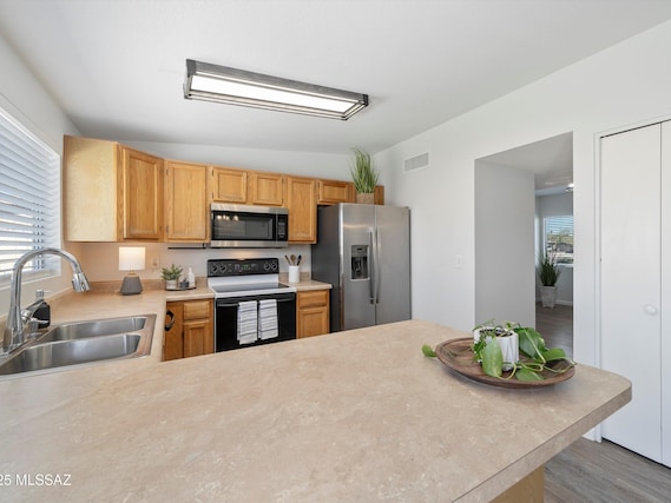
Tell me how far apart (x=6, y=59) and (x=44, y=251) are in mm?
1194

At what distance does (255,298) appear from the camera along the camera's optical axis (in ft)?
10.1

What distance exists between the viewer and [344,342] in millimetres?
1265

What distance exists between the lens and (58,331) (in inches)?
66.7

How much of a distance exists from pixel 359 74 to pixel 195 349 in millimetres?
2612

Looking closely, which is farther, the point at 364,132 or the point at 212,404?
the point at 364,132

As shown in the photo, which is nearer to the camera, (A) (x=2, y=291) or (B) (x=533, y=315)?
(A) (x=2, y=291)

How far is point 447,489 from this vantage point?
505 mm

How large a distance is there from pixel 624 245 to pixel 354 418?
2.09 metres

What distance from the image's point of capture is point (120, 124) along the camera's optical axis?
2956 millimetres

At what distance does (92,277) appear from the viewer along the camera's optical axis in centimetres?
311

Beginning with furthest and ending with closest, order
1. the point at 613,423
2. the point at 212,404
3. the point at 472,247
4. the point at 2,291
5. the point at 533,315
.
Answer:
the point at 533,315 → the point at 472,247 → the point at 613,423 → the point at 2,291 → the point at 212,404

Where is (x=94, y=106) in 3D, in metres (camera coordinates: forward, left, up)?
(2.59, 1.91, 1.16)

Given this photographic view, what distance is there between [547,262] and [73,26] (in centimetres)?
761

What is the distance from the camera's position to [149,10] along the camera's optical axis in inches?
61.7

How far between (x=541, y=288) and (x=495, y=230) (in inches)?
180

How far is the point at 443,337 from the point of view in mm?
1321

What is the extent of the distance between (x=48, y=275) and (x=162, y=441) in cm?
236

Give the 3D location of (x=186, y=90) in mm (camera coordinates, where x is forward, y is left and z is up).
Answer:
(2138, 980, 1070)

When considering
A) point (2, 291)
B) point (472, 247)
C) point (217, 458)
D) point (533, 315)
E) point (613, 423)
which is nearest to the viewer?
point (217, 458)

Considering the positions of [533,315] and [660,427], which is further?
[533,315]

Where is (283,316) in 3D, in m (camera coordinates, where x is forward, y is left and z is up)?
(3.17, 0.51, -0.64)

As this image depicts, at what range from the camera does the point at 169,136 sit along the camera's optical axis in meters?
3.26
